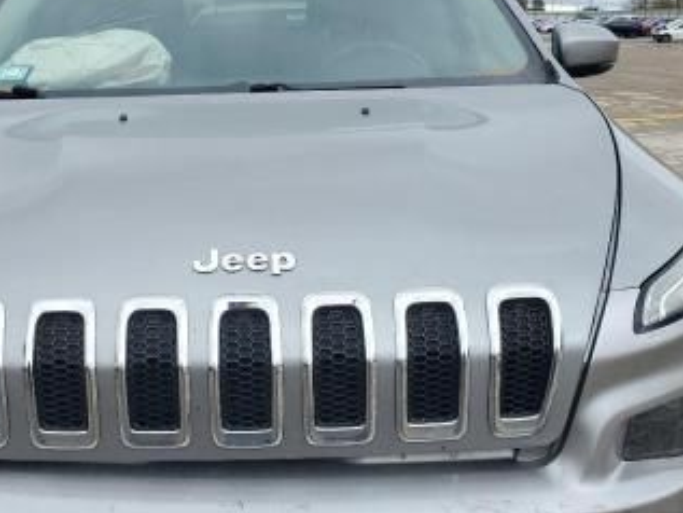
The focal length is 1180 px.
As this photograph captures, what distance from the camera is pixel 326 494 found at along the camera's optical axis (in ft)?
6.85

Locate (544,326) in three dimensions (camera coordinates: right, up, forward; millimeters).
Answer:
(366, -129, 2175)

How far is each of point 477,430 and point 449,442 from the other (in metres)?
0.06

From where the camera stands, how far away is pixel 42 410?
2.09 metres

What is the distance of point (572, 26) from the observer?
155 inches

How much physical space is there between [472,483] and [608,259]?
52 cm

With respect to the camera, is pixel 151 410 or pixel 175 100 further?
pixel 175 100

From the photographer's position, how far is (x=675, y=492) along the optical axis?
220 cm

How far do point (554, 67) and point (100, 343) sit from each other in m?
1.86

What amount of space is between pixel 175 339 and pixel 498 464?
642 mm

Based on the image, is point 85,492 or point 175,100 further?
point 175,100

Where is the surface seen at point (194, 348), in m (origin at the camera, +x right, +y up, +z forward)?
(-0.26, -0.16, 2.08)

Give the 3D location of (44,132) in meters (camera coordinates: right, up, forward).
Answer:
(-0.72, 0.30, 2.85)

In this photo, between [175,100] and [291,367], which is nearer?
[291,367]

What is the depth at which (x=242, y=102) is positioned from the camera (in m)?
3.09

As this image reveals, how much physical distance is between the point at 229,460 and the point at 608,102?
19763mm

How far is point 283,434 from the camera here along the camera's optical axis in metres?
2.11

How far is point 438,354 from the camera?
2.13 meters

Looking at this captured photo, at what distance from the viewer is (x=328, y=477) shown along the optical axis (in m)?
2.14

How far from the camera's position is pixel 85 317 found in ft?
6.90

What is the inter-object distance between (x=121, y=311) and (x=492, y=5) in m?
2.02
